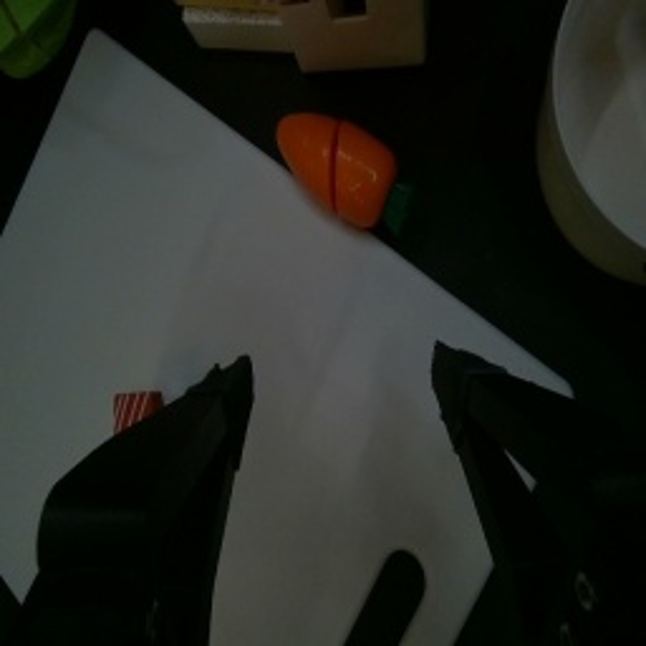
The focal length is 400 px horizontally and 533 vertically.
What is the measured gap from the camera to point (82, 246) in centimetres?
30.4

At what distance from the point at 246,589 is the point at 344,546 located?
6.6 centimetres

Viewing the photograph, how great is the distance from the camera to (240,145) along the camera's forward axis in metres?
0.27

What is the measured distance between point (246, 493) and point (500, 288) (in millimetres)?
174

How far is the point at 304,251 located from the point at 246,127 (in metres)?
0.08

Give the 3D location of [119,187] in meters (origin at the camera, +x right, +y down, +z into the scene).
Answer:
(-0.153, -0.077, 0.298)

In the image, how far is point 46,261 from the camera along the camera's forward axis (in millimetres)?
313

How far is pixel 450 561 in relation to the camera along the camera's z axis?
207 millimetres

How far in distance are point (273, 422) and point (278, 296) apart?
0.06m

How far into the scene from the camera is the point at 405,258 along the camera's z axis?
0.756 feet

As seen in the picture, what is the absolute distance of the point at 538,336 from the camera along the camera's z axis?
0.21 metres

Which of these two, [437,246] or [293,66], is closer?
[437,246]

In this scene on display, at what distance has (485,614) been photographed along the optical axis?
0.20 m

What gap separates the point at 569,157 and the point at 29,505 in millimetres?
380

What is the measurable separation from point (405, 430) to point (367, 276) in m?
0.07

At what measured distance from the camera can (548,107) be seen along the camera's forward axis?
0.567 ft

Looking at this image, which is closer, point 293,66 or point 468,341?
point 468,341

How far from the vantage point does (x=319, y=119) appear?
0.23 meters

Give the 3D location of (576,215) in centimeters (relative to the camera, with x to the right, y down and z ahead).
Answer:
(11.4, -3.7, 17.7)

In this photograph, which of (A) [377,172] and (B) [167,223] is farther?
(B) [167,223]

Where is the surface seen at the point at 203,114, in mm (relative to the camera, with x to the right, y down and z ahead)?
(-85, -112, 282)
